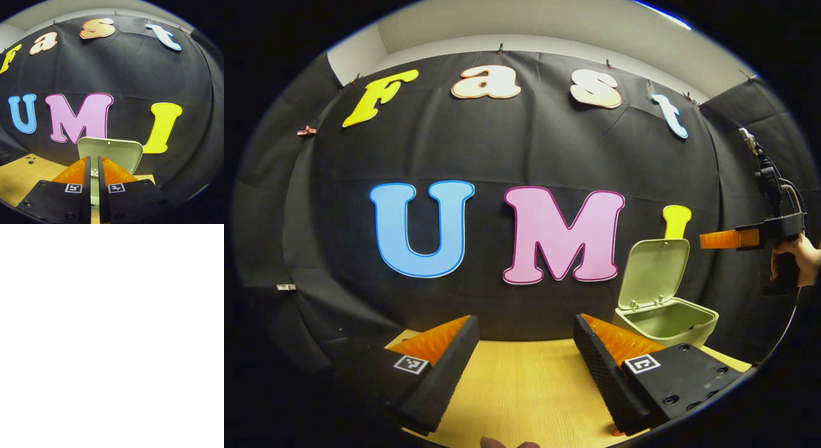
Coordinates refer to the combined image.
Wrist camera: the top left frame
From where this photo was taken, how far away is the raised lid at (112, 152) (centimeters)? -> 25.7 cm
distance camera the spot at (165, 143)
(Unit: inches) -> 17.6 in
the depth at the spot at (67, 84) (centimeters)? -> 41.4 cm
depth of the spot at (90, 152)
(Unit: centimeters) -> 27.0 cm
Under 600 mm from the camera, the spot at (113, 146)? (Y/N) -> Y
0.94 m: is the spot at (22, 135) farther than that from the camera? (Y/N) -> N
